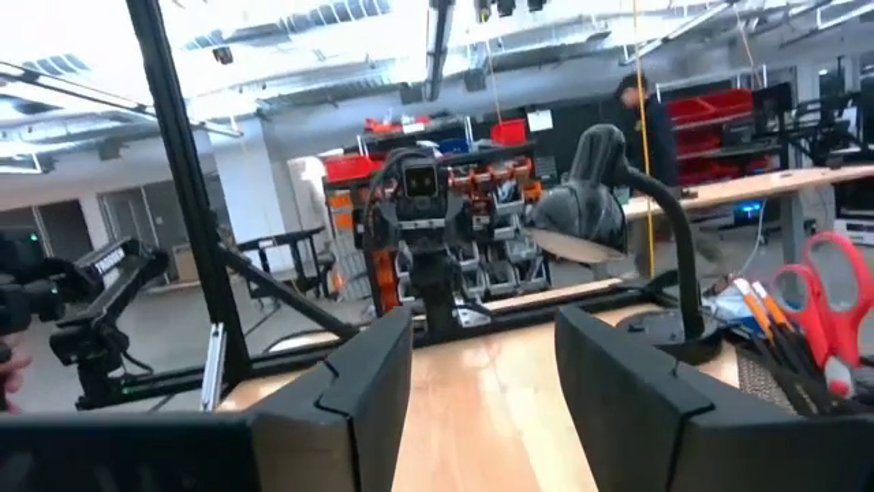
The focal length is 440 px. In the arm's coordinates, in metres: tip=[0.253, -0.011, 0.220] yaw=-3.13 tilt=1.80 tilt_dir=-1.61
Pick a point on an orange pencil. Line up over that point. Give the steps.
Orange pencil: pixel (755, 306)
Spot straight below the gripper: below the picture
Offset right in the picture ≈ 0.236 m
Offset up in the picture ≈ 0.245 m
Picture right, in the arm's axes = (cos(yaw), sin(yaw)) = (cos(-3.13), sin(-3.13)) = (-1.000, -0.012)
Picture up, in the arm's axes = (-sin(yaw), cos(yaw)) = (0.012, -1.000)
Move = offset right · picture right + offset up · picture up = 0.236 · (-1.000, -0.012) + 0.245 · (0.012, -1.000) = (-0.233, -0.248) m
Target = tip + move = (0.253, -0.011) + (-0.233, -0.248) = (0.020, -0.259) m
Length of the move = √((-0.233)² + (-0.248)²) = 0.340 m
Already lined up (within 0.02 m)? 0.340 ≥ 0.02, so no
